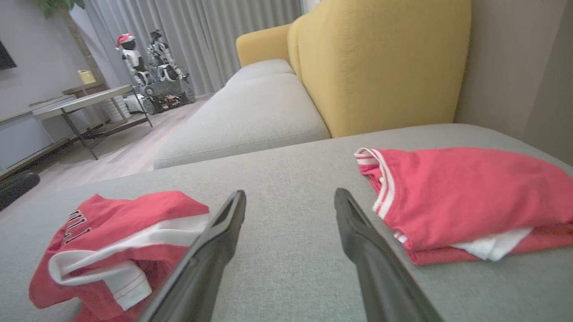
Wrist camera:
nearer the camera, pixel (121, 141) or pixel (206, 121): pixel (206, 121)
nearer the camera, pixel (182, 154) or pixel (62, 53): pixel (182, 154)
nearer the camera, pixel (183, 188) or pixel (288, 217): pixel (288, 217)
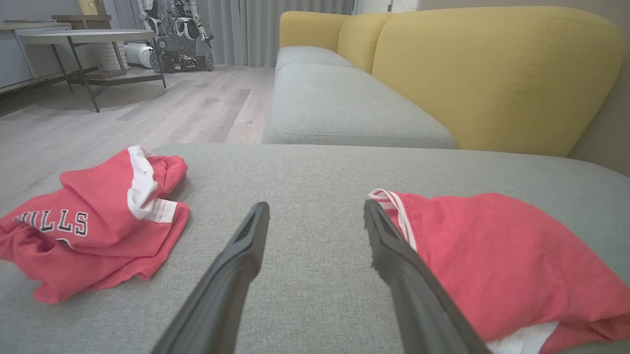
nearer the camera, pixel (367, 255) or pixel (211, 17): pixel (367, 255)
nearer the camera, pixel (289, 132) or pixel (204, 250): pixel (204, 250)
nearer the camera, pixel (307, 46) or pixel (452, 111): pixel (452, 111)
